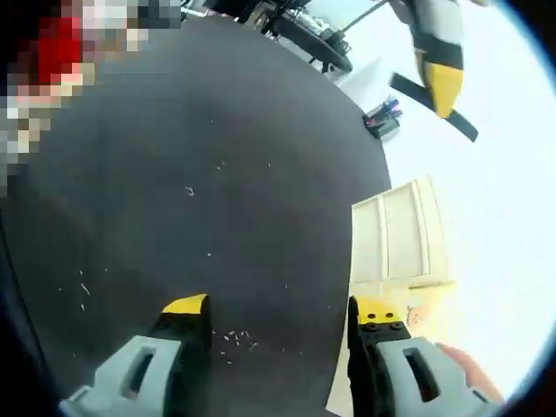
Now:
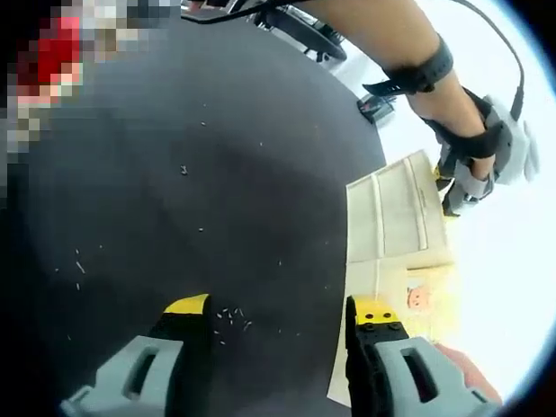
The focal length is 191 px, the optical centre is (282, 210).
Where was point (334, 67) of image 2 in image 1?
[339, 79]
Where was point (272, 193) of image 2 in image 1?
[279, 215]
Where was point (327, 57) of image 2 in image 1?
[333, 68]
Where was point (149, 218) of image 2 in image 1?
[156, 241]
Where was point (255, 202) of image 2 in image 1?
[263, 225]
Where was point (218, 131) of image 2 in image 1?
[226, 149]
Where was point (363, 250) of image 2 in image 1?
[367, 271]
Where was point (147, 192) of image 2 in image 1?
[153, 213]
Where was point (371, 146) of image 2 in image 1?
[375, 163]
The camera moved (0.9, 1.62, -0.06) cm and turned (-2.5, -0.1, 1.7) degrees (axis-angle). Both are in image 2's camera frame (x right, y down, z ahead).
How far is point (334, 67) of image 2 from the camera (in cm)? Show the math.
Same point in image 1: (339, 79)
Lens distortion: too large to triangulate
Depth ≈ 97.1 cm
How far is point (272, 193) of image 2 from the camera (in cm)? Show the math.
Same point in image 1: (279, 215)
Lens distortion: small
Corrected for the turn = (279, 215) rotated by (2.5, 0.1, -1.7) degrees = (279, 207)
Parallax in y = 207 − 193 = 14 px
Pixels from centre = 207 − 210 = -3 px
Depth = (focal length × move down − pixels from centre × move ahead) ÷ parallax = (191 × 1.62 − (-3) × (-0.06)) ÷ 14 = (309.42 − 0.18) ÷ 14 = 309.24 ÷ 14 = 22.1 cm
